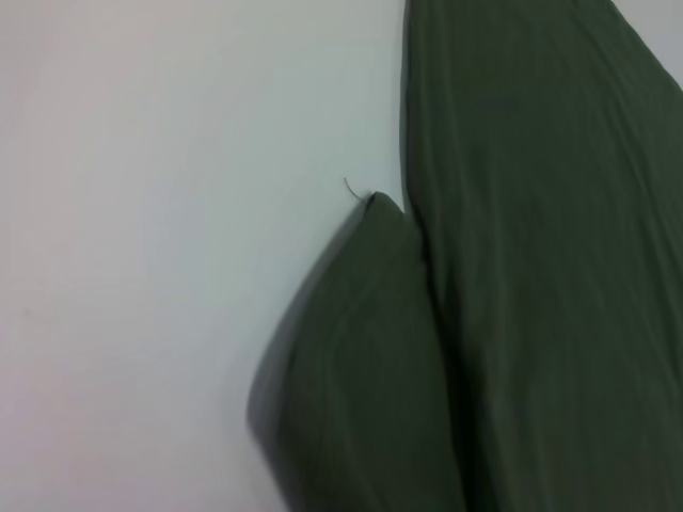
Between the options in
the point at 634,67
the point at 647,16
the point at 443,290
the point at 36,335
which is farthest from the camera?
the point at 647,16

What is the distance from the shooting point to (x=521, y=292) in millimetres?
308

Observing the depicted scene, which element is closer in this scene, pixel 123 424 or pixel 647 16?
pixel 123 424

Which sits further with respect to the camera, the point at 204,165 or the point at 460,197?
the point at 460,197

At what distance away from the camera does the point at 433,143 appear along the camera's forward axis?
301 millimetres

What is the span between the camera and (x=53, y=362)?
0.153m

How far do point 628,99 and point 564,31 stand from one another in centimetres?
9.8

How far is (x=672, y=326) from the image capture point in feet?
1.430

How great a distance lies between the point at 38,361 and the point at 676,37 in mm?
839

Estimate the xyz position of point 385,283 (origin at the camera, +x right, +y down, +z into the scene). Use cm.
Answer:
(1.9, 0.9, 24.4)

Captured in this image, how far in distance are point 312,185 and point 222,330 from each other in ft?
0.238

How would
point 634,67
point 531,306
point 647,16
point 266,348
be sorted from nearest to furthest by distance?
point 266,348
point 531,306
point 634,67
point 647,16

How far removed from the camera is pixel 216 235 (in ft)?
0.652

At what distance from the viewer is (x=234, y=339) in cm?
19.0

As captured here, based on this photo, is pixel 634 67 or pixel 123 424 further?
pixel 634 67

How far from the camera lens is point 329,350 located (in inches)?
8.37

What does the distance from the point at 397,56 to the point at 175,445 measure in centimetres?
21.9

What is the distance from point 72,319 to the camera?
0.524 ft

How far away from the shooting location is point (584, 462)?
0.295m

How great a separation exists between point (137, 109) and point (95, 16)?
3.1 centimetres

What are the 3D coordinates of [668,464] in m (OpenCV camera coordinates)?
(0.182, 0.111, 0.357)

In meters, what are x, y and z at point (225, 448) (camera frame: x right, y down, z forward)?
(-0.029, 0.051, 0.175)

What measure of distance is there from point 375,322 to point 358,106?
0.098 meters
